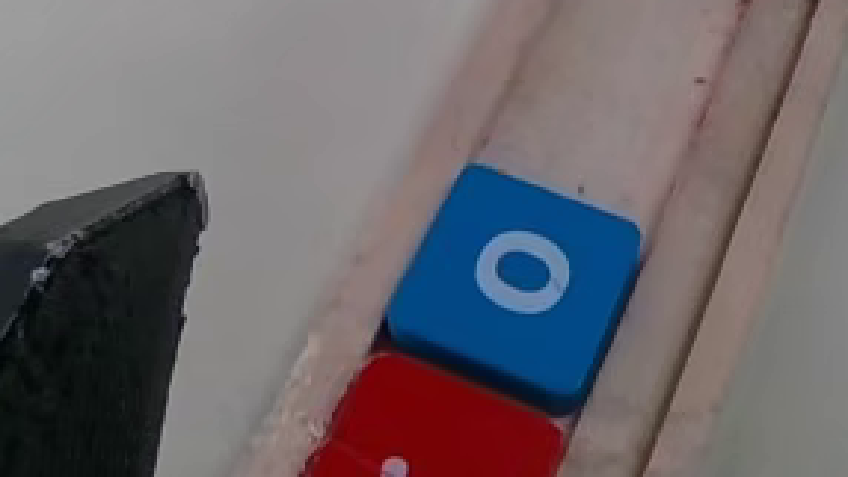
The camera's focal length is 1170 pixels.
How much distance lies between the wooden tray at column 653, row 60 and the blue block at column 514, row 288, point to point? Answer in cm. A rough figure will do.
5
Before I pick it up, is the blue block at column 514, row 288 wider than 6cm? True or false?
false
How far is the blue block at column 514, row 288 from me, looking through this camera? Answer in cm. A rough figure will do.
18
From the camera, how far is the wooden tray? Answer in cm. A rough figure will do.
21
